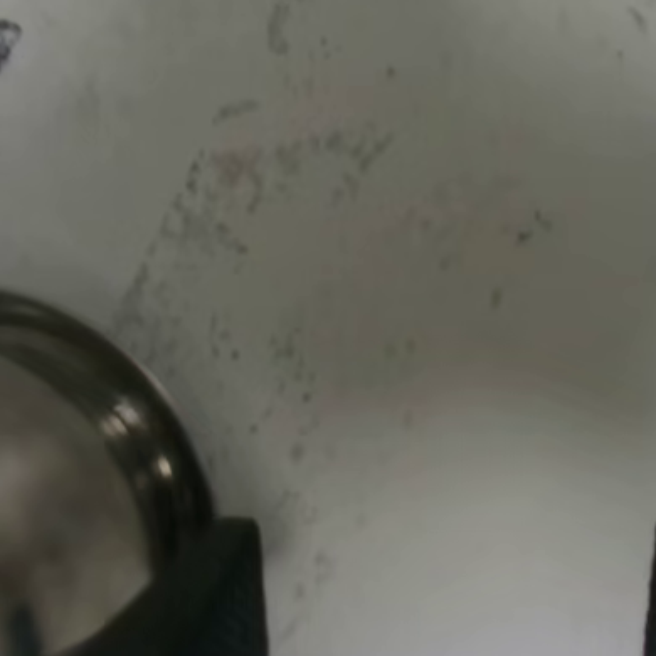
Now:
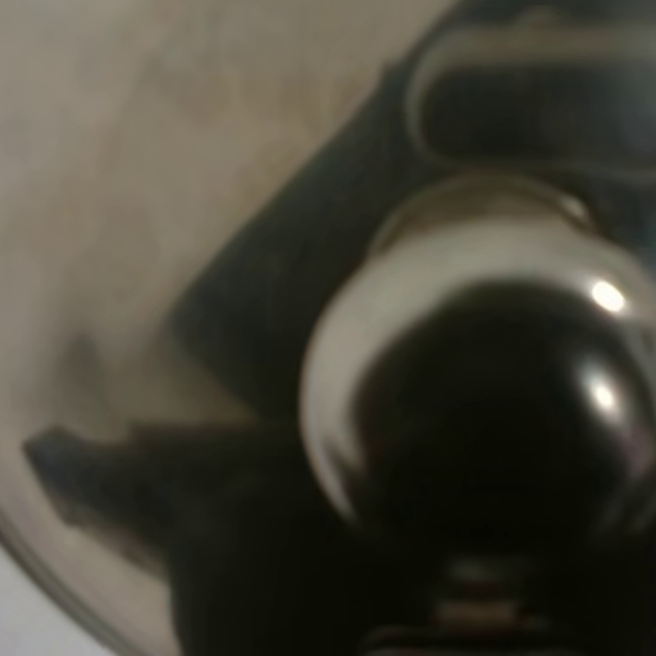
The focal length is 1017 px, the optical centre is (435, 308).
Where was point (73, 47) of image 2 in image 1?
out of view
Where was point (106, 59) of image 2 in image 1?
out of view
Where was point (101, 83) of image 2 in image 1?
out of view
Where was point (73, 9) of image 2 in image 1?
out of view
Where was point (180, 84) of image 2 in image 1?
out of view
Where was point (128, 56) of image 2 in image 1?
out of view
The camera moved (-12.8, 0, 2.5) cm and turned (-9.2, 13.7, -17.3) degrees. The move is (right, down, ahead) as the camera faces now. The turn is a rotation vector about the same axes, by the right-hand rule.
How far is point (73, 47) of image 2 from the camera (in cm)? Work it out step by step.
Same point in image 1: out of view, so can't triangulate
Depth by eye ≈ 15.3 cm
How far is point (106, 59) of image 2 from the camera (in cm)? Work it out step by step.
Same point in image 1: out of view, so can't triangulate
Depth by eye ≈ 15.4 cm
